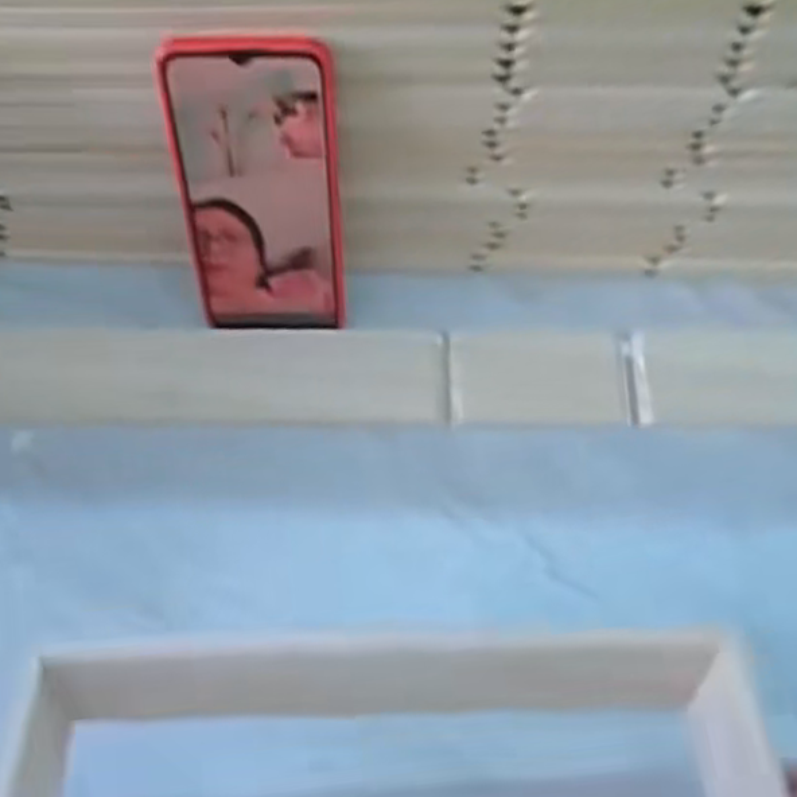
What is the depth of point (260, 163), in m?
0.474
